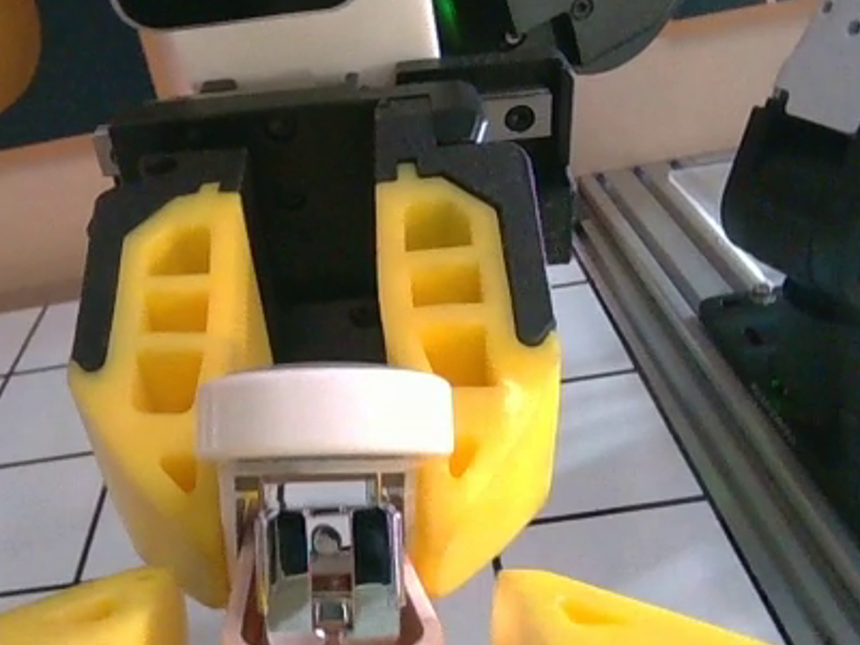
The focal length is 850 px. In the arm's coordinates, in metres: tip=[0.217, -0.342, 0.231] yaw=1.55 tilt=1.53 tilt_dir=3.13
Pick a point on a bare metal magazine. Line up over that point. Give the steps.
Bare metal magazine: at (330, 572)
Spot straight below the gripper: (337, 611)
Gap right in the image ≈ 0.001 m
Gap up in the image ≈ -0.005 m (measured parallel to the ground, though from here the point appears above the landing spot)
Image right, in the arm's axes = (cos(yaw), sin(yaw)) = (cos(1.55), sin(1.55)) = (0.021, 1.000)
Image up, in the arm's axes = (-sin(yaw), cos(yaw)) = (-1.000, 0.021)
Move = gap right × image right + gap up × image up = 0.001 × (0.021, 1.000) + (-0.005) × (-1.000, 0.021) = (0.005, 0.001) m
Goal = tip + move = (0.217, -0.342) + (0.005, 0.001) = (0.222, -0.341) m
Distance to move = √(0.005² + 0.001²) = 0.005 m
Lined up to begin with (within 0.02 m)? 0.005 < 0.02, so yes
